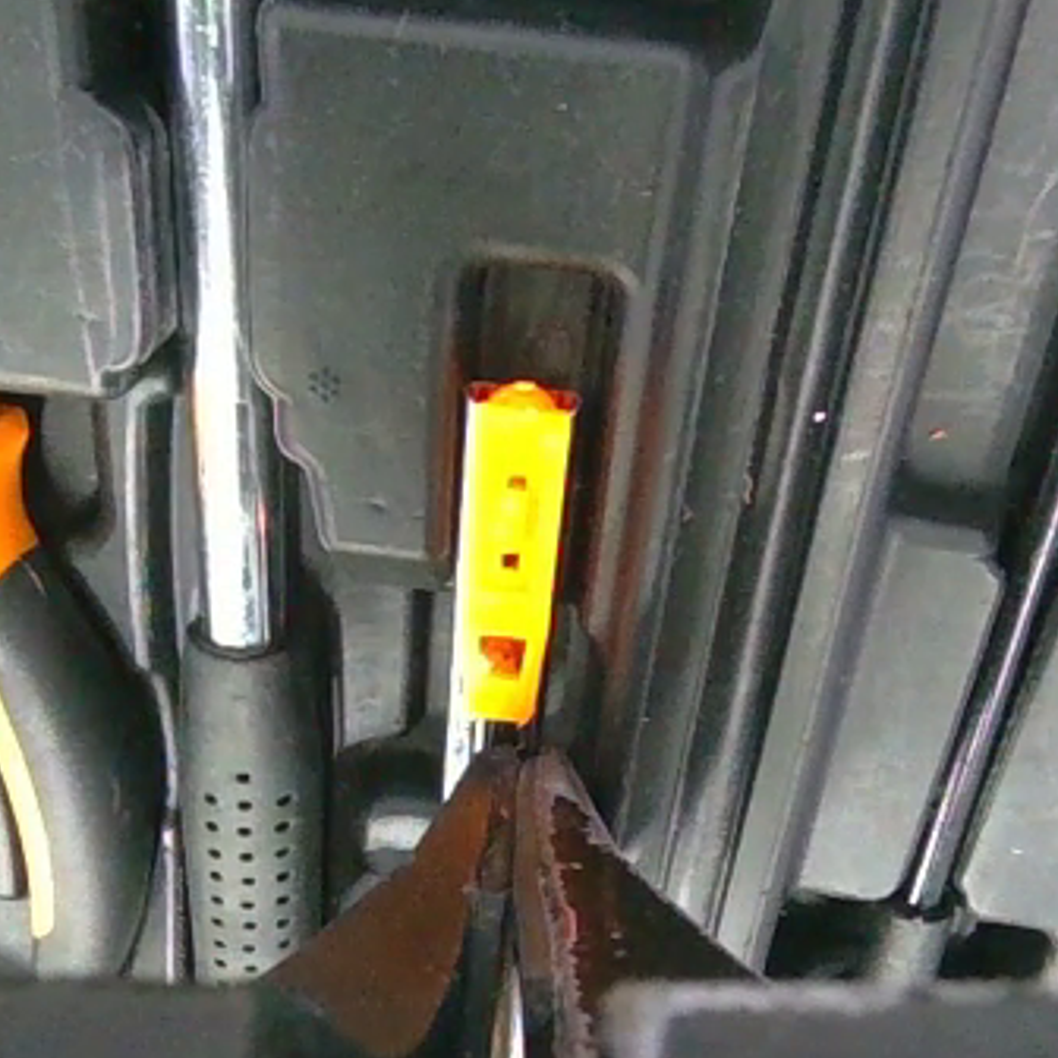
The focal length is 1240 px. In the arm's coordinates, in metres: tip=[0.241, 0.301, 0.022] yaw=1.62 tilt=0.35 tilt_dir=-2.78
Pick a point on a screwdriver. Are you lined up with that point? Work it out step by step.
Screwdriver: pixel (1034, 574)
Going straight down, the gripper lands at: (518, 772)
Error right in the picture ≈ 0.055 m
Error up in the picture ≈ 0.030 m
Picture right, in the arm's axes = (cos(yaw), sin(yaw)) = (cos(1.62), sin(1.62)) = (-0.049, 0.999)
Picture up, in the arm's axes = (-sin(yaw), cos(yaw)) = (-0.999, -0.049)
Move = error right * picture right + error up * picture up = 0.055 * (-0.049, 0.999) + 0.030 * (-0.999, -0.049) = (-0.033, 0.053) m
Target = tip + move = (0.241, 0.301) + (-0.033, 0.053) = (0.208, 0.354) m
Distance to move = sqrt((-0.033)^2 + 0.053^2) = 0.062 m
Lined up (within 0.02 m)? 0.062 >= 0.02, so no
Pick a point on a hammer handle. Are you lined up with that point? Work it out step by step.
Hammer handle: pixel (237, 480)
Going straight down, the gripper lands at: (518, 772)
Error right in the picture ≈ -0.031 m
Error up in the picture ≈ 0.037 m
Picture right, in the arm's axes = (cos(yaw), sin(yaw)) = (cos(1.62), sin(1.62)) = (-0.049, 0.999)
Picture up, in the arm's axes = (-sin(yaw), cos(yaw)) = (-0.999, -0.049)
Move = error right * picture right + error up * picture up = -0.031 * (-0.049, 0.999) + 0.037 * (-0.999, -0.049) = (-0.035, -0.033) m
Target = tip + move = (0.241, 0.301) + (-0.035, -0.033) = (0.206, 0.268) m
Distance to move = sqrt((-0.035)^2 + (-0.033)^2) = 0.048 m
Lined up (within 0.02 m)? 0.048 >= 0.02, so no
